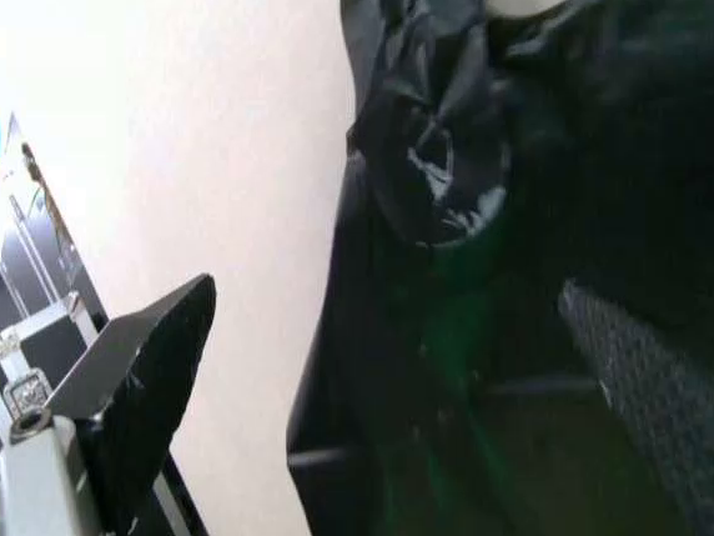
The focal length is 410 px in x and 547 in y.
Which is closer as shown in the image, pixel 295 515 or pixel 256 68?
pixel 256 68

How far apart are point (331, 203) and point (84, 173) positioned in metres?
0.410

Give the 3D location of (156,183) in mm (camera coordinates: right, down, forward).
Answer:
(-213, -68, 422)

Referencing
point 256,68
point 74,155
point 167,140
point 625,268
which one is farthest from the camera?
point 74,155

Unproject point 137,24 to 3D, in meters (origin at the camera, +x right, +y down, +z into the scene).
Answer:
(-0.199, -0.166, 0.360)

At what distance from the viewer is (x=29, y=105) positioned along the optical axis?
1.800 ft

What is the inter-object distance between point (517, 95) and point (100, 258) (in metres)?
0.601

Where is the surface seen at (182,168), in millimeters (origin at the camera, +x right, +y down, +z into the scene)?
(-169, -73, 387)

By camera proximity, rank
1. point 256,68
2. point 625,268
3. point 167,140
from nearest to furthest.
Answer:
1. point 625,268
2. point 256,68
3. point 167,140

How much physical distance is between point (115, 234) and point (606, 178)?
1.793 feet

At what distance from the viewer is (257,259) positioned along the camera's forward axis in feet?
1.187

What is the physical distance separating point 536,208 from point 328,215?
16.2 cm

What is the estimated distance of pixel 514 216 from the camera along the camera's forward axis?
6.62 inches

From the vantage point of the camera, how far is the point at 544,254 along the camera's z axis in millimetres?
169

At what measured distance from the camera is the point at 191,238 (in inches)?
16.35

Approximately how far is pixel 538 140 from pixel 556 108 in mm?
11

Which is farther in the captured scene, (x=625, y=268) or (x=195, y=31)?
(x=195, y=31)

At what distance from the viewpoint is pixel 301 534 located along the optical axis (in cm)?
47.5

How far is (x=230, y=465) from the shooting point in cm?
52.5

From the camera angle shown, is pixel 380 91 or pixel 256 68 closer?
pixel 380 91

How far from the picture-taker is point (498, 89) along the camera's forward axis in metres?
0.168

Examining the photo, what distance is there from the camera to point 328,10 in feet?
0.818

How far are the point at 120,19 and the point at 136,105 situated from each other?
5.9cm
